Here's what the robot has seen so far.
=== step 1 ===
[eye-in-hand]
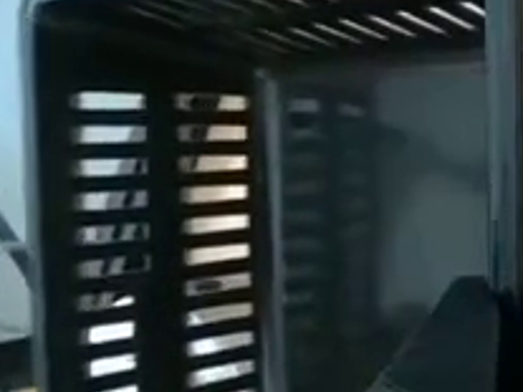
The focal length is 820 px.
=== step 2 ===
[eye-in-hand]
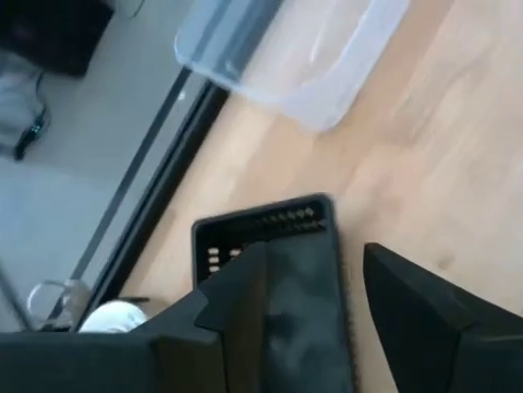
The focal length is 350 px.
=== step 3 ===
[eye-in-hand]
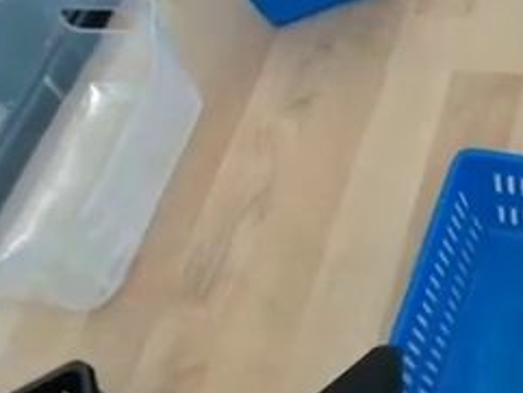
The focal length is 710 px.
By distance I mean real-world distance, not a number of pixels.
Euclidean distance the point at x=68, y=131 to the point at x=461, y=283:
32.8 cm
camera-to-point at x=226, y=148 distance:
49.3 cm
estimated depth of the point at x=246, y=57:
53.3 cm
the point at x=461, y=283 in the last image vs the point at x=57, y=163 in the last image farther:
the point at x=57, y=163 in the last image
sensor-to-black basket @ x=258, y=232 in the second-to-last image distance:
28.1 cm
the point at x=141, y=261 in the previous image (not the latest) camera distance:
37.4 cm
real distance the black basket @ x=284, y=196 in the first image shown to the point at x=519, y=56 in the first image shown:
10.1 cm
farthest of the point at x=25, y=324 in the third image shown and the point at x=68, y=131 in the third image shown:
the point at x=68, y=131 in the third image shown
